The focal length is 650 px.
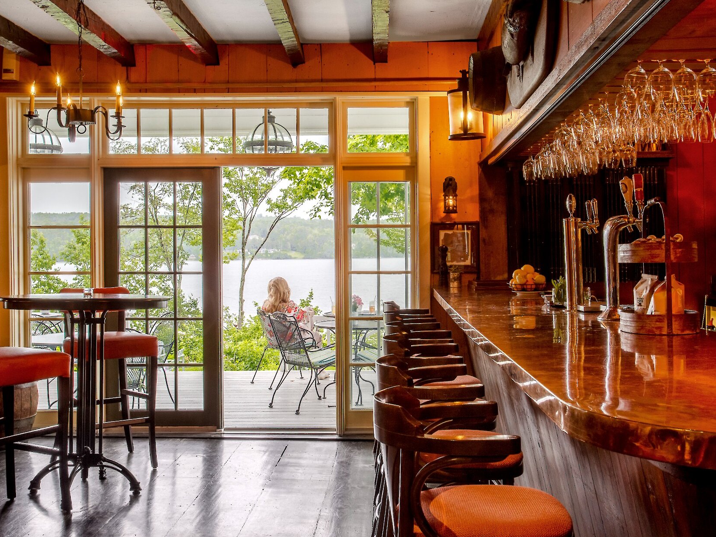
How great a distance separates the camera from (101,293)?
4221mm

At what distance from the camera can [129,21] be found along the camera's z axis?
452cm

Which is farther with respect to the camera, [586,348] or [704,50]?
[704,50]

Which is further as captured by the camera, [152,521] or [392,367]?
[152,521]

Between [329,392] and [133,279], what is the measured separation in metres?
2.54

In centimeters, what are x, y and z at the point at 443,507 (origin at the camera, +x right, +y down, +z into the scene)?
(19, 52, 145)

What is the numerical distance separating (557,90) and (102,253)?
3.74 meters

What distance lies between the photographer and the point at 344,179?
197 inches

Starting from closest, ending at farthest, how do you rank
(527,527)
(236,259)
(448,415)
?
(527,527) < (448,415) < (236,259)

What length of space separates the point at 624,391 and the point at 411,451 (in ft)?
1.45

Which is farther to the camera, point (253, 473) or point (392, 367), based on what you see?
point (253, 473)

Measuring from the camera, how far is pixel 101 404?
4109mm

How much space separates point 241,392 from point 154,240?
2.40 meters

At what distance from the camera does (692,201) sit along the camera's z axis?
15.9 feet

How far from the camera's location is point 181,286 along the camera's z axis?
511 cm

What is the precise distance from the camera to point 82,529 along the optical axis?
318 centimetres

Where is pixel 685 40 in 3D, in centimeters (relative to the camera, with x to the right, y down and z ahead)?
(120, -84, 235)

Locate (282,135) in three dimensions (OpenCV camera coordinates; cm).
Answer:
(-59, -104, 511)

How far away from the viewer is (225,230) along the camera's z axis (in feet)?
32.0

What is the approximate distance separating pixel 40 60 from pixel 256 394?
3675mm

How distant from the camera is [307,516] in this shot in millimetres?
3343

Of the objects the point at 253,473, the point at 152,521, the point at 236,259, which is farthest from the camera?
the point at 236,259

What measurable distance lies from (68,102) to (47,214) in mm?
1618
